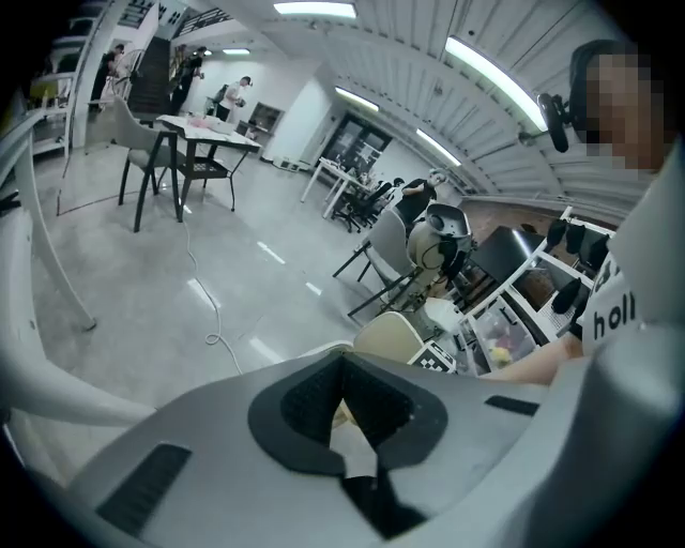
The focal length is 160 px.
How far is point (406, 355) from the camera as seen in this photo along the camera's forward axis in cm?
40.0

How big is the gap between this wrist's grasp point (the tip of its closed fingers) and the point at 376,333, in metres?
0.405

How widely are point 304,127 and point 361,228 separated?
327.2cm

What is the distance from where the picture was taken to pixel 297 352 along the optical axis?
0.830 metres

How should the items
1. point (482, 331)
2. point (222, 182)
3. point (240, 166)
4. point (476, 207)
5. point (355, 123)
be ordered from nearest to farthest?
point (482, 331) < point (222, 182) < point (240, 166) < point (476, 207) < point (355, 123)

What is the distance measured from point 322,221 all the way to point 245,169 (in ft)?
5.686

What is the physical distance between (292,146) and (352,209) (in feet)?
9.132

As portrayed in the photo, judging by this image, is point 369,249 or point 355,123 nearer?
point 369,249

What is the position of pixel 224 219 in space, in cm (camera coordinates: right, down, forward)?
(-102.9, -47.5, 120.2)

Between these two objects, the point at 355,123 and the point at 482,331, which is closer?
the point at 482,331

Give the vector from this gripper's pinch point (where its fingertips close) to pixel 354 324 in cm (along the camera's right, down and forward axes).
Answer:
(9.9, 35.5, 114.7)

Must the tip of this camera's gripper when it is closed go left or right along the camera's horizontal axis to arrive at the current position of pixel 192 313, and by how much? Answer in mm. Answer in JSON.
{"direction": "left", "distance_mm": 745}

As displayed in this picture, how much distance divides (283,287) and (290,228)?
919 millimetres

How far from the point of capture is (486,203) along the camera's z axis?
297.1cm

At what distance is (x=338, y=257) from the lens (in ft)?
6.376

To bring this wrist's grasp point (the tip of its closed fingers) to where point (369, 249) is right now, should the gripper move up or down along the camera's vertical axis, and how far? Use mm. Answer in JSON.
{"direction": "up", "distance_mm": 261}

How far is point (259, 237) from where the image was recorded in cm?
133.5

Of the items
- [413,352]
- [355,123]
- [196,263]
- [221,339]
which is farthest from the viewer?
[355,123]

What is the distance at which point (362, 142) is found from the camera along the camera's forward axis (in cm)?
408.7

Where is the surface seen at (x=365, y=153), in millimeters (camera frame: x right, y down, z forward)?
(728, -3647, 4209)

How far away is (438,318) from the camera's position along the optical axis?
131.4cm

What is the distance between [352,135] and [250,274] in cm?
533.6

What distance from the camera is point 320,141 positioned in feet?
14.477

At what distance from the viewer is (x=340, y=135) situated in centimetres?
417.2

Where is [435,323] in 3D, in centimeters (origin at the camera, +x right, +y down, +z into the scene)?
(87.6, 46.9, 135.7)

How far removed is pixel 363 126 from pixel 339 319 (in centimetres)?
549.4

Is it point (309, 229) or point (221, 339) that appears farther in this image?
point (309, 229)
